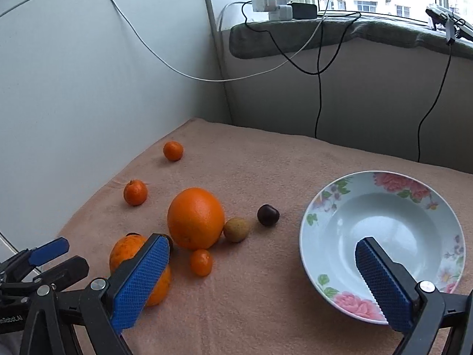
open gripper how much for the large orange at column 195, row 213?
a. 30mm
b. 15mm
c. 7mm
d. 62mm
d
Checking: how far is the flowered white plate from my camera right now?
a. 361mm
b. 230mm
b
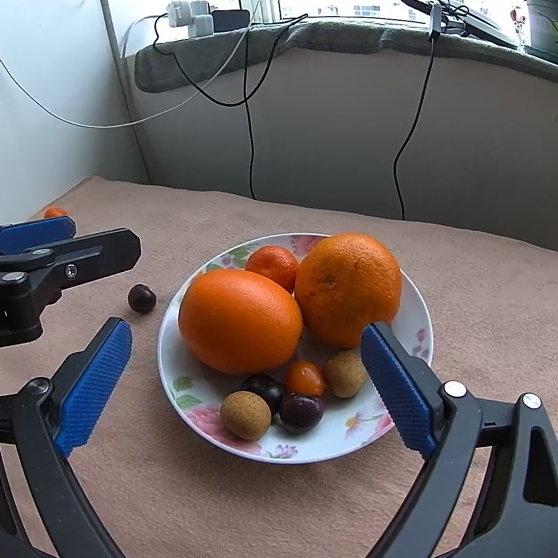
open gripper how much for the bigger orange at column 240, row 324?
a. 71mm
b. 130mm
a
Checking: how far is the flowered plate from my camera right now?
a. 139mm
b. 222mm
a
